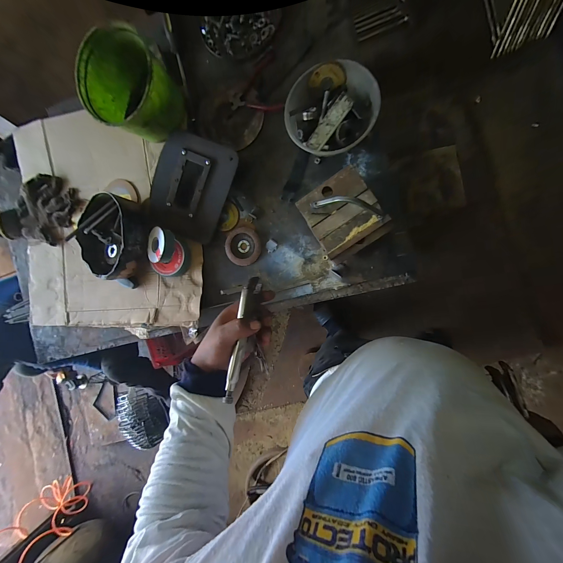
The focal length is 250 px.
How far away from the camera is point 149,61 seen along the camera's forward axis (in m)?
0.447

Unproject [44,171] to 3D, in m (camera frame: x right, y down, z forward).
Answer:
(-0.641, -0.298, 0.679)

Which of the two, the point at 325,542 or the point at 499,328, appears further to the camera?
the point at 499,328

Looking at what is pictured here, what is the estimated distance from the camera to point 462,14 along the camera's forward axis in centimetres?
113.7

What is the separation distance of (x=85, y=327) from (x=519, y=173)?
1.837 meters

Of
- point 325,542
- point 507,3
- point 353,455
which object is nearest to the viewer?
point 325,542

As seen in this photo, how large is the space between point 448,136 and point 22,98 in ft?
6.912

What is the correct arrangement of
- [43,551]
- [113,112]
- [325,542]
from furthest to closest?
[43,551] > [113,112] > [325,542]

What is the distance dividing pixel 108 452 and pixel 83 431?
208 millimetres

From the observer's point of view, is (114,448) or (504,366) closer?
(504,366)

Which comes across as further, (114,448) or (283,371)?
(114,448)

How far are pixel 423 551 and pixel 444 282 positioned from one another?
137.2 centimetres

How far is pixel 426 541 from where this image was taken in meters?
0.135

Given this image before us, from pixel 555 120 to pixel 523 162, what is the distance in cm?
17.5

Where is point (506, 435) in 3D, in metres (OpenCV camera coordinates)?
(0.198, 0.136, 0.221)

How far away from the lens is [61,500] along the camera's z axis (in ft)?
4.818

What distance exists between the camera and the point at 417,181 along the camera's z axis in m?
1.198

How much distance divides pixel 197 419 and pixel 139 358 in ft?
3.246

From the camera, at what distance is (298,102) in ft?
1.593

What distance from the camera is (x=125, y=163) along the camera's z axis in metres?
0.634

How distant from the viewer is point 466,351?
1233 mm

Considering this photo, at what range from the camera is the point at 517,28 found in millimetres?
1055

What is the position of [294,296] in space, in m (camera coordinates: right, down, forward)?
(0.029, 0.033, 0.553)
